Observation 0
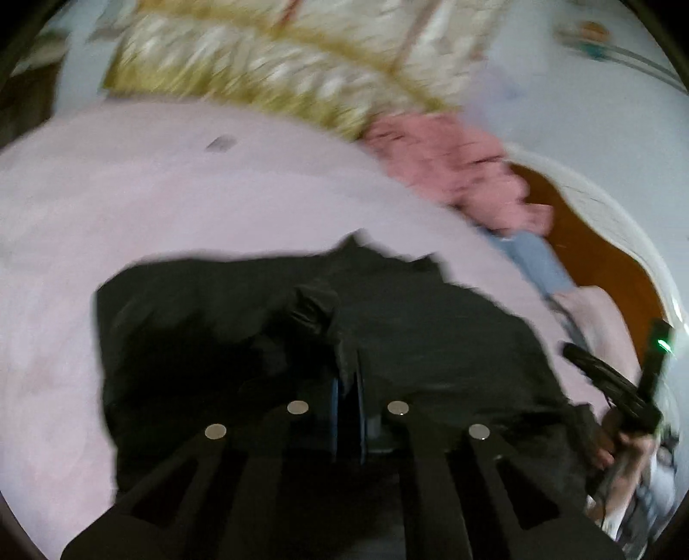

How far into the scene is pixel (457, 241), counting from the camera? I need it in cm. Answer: I'd say 63.8 centimetres.
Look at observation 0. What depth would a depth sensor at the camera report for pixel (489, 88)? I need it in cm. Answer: Looks like 96.9 centimetres.
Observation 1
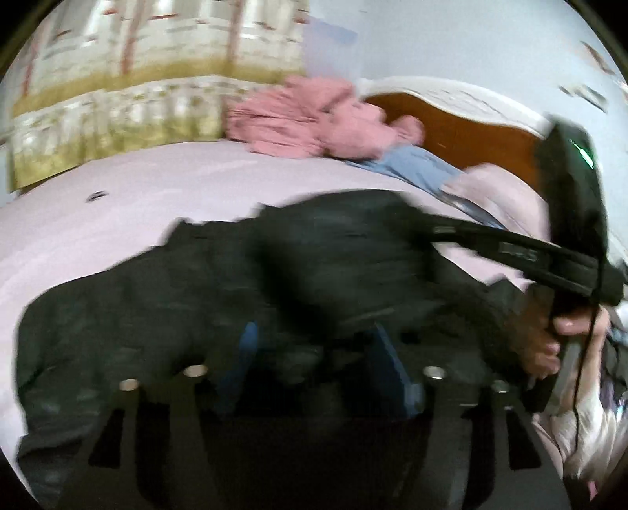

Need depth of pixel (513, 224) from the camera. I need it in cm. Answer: Pixel (513, 224) sits about 50.5 centimetres away.
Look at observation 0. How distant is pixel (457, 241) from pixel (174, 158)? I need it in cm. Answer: About 66.0 centimetres apart.
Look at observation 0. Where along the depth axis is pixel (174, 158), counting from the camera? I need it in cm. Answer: 33.2 centimetres from the camera.
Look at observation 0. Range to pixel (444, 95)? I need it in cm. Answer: It's roughly 96.7 centimetres from the lens.
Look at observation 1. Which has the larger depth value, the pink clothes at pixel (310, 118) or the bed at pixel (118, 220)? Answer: The pink clothes, it's more distant.
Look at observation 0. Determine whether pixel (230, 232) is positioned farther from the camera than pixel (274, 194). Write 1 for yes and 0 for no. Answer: 0
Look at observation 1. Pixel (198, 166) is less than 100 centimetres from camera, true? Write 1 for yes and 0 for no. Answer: 1
